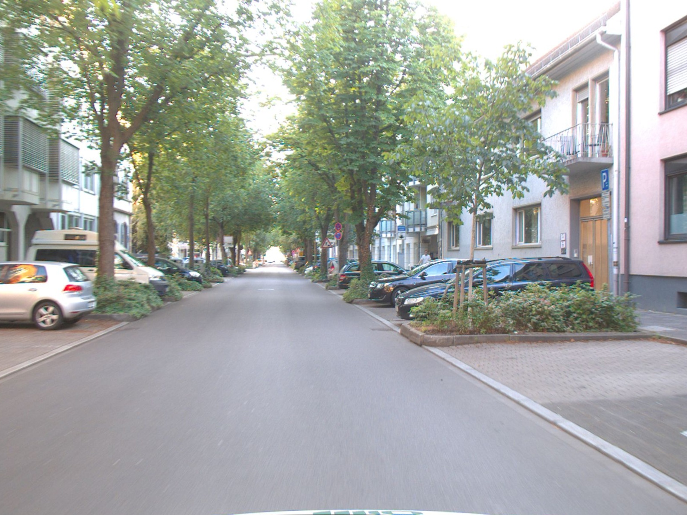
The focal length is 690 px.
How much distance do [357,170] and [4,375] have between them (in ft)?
49.9

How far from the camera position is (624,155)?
18.8 meters

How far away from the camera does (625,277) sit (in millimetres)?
18610

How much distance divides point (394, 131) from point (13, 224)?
15841 millimetres

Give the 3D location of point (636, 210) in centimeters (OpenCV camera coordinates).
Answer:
(764, -117, 1823)

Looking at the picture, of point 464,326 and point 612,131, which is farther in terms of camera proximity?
point 612,131

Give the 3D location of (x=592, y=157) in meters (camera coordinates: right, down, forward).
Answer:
(7.00, -2.68, 19.60)

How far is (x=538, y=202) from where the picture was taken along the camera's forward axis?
2529 cm

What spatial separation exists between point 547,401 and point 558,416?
49 cm

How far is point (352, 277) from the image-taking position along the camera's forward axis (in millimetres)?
31457

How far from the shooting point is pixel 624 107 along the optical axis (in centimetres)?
1886

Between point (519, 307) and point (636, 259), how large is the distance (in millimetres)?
6430

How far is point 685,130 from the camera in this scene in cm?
1609

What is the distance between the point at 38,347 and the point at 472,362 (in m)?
7.84

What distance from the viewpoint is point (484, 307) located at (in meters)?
13.1

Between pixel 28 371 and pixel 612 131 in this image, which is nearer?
pixel 28 371

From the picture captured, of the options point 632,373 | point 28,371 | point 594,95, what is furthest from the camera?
point 594,95

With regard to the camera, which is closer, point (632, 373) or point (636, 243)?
point (632, 373)

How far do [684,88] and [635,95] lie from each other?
1889 mm

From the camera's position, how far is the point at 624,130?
18841 millimetres

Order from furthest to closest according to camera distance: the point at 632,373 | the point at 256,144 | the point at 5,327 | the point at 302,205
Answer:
the point at 302,205
the point at 256,144
the point at 5,327
the point at 632,373

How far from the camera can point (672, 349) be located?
37.9 ft

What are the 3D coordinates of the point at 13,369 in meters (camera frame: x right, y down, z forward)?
(-4.94, 1.60, 10.30)
